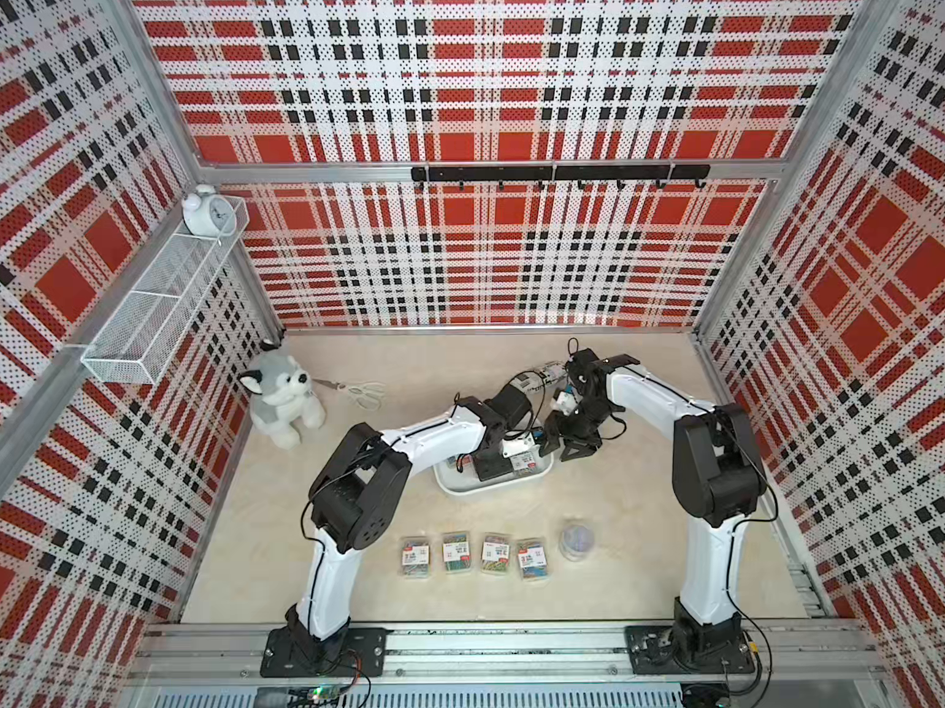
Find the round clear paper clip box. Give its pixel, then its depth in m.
(577, 537), 0.846 m
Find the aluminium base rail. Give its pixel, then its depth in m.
(519, 650), 0.761 m
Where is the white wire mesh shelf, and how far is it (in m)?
(137, 342), 0.698 m
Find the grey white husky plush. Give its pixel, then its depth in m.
(285, 405), 0.936 m
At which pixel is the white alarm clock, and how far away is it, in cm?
(205, 213), 81.0 cm
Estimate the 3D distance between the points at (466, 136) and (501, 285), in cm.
41.2
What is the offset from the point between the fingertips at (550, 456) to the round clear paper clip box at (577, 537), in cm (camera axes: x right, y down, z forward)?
3.5, 13.5, -9.2
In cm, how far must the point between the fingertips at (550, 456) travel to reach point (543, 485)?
6.5
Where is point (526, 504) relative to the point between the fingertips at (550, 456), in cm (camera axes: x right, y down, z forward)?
-5.2, 9.4, -1.8
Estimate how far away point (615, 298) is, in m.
1.23
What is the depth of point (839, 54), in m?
0.77
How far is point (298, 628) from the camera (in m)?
0.64
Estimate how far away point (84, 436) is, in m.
0.66
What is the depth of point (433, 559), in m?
0.84
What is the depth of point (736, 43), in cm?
76.7
